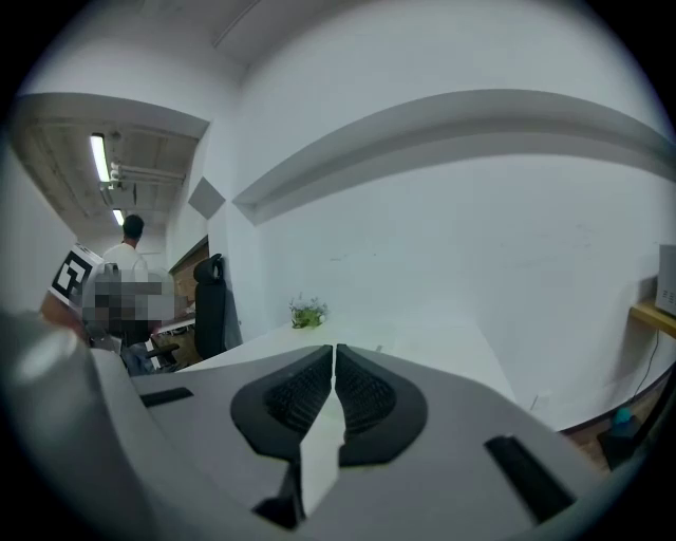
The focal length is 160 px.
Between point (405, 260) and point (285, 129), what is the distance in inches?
29.22

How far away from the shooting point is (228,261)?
0.813 meters

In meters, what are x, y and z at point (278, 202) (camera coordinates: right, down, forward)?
(-0.340, -0.366, 0.826)

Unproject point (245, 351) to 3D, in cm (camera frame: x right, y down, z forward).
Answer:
(-33.6, 30.1, 48.8)

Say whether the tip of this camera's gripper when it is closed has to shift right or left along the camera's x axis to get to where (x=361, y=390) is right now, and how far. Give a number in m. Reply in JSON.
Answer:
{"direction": "right", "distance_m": 0.020}

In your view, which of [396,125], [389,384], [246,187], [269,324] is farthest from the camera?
[269,324]

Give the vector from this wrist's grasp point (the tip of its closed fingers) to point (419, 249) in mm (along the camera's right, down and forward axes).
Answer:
(281, -114, 400)

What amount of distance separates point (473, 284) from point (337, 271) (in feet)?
1.668

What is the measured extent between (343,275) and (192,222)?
1.976 metres

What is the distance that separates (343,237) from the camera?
645 mm

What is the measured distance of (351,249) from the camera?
24.92 inches

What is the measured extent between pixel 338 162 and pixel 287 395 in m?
0.769

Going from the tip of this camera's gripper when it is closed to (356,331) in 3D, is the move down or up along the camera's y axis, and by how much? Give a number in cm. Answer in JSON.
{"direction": "down", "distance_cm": 18.4}

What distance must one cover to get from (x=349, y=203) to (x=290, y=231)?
34.3 cm

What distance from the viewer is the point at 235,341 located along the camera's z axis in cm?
87.3

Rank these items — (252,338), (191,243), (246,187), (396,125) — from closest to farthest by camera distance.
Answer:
(396,125)
(246,187)
(252,338)
(191,243)

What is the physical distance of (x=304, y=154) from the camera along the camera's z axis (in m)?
0.560

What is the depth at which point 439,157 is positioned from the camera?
436mm

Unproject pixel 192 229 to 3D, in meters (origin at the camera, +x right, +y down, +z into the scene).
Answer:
(-1.698, -0.441, 1.445)

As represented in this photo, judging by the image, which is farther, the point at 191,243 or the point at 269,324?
the point at 191,243

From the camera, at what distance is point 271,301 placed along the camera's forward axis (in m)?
0.916

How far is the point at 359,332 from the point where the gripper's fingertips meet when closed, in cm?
49.2

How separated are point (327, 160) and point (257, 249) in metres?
0.682

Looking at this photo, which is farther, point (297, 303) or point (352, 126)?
point (297, 303)

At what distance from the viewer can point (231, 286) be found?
0.813 m

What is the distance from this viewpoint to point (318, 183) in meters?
0.685

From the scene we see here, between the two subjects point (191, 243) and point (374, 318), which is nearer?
point (374, 318)
